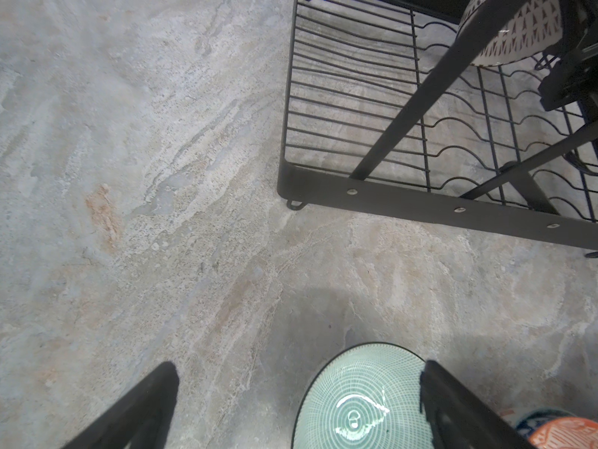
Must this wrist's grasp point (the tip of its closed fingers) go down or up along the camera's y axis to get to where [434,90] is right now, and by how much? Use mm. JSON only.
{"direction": "up", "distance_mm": 111}

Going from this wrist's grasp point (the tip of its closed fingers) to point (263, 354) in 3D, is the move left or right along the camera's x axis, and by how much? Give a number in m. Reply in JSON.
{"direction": "left", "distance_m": 0.028}

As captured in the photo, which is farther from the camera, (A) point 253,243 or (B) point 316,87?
(B) point 316,87

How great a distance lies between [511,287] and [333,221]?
0.206 meters

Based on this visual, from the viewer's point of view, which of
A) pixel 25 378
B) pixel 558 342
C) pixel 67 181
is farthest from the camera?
pixel 558 342

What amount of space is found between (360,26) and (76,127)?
13.31 inches

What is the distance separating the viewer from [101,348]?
183 mm

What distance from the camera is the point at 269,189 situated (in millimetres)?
245

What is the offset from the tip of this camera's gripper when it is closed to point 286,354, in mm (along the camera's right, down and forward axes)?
(-9, 48, 114)

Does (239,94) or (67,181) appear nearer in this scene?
(67,181)

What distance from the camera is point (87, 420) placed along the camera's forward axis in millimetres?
170

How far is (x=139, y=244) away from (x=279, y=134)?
16.2 cm

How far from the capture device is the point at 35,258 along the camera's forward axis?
7.54 inches

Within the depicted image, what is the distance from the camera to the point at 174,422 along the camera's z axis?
0.179 metres

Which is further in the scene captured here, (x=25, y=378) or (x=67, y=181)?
(x=67, y=181)

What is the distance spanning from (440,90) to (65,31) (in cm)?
34.3

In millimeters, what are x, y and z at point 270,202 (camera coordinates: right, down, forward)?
(-27, -19, 241)

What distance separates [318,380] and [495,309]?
0.704 feet

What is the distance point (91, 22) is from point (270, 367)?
1.174 ft

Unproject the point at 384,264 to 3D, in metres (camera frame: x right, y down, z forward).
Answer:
(0.084, 0.037, 0.246)

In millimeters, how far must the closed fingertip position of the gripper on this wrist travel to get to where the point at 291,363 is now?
125

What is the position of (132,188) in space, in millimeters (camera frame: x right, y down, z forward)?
(-145, -29, 220)

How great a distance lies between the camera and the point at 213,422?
183 millimetres

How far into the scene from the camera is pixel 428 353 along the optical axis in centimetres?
23.0

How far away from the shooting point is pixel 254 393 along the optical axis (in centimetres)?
19.4

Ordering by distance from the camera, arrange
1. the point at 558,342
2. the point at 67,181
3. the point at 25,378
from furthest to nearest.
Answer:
the point at 558,342
the point at 67,181
the point at 25,378

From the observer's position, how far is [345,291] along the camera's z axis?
0.760ft
